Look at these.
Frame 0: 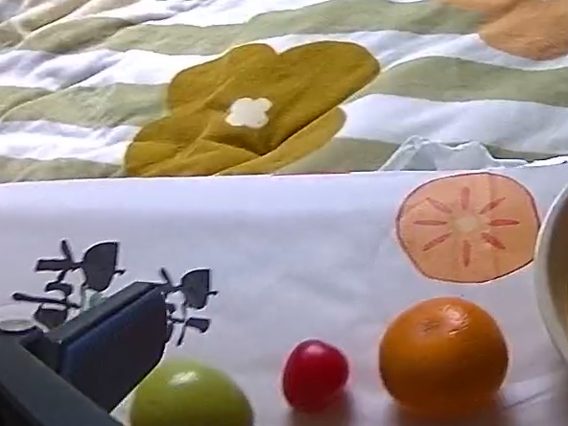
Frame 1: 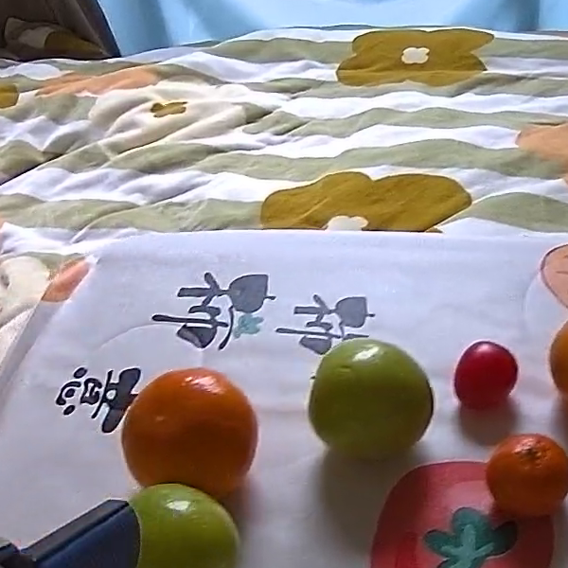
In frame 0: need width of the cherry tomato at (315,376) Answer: Width-wise, the cherry tomato at (315,376) comes in at 30 mm.
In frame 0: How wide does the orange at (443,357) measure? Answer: The orange at (443,357) is approximately 58 mm in width.
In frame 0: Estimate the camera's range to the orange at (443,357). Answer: The distance from the camera to the orange at (443,357) is 297 mm.
